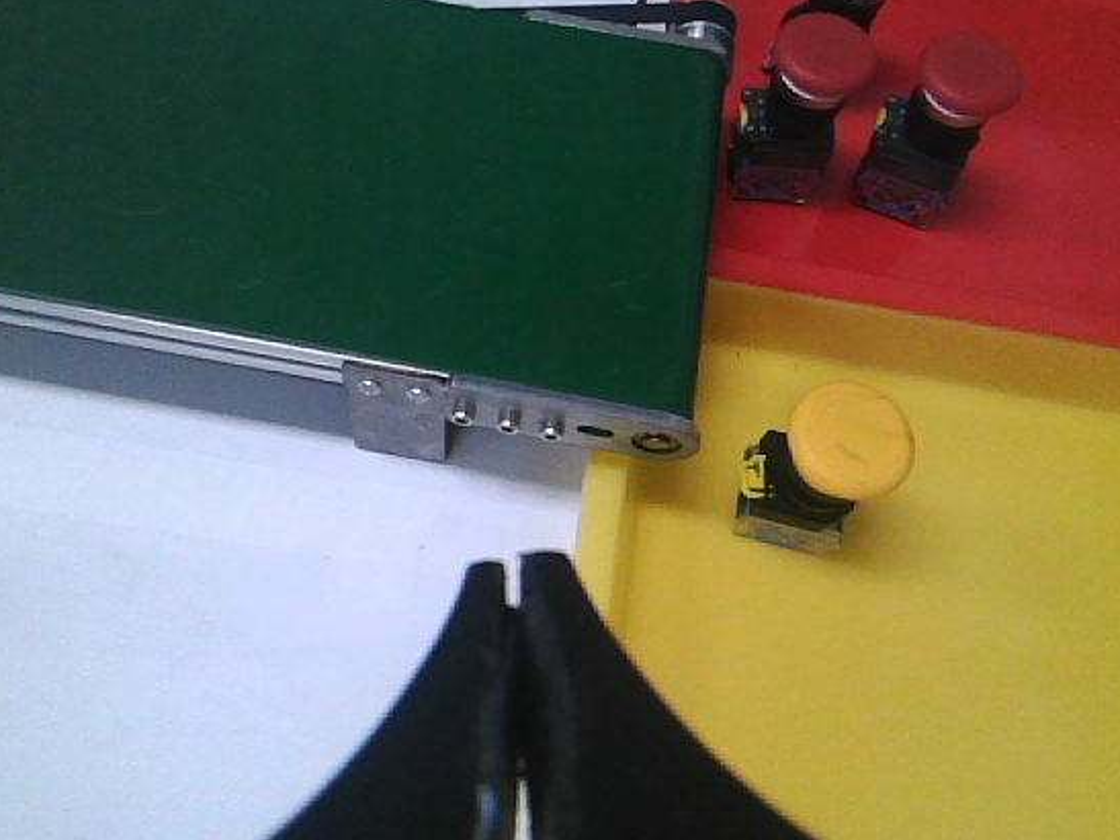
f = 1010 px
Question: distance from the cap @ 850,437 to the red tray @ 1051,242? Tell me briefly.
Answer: The cap @ 850,437 and the red tray @ 1051,242 are 7.8 in apart.

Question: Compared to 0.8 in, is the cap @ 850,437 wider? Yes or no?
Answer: yes

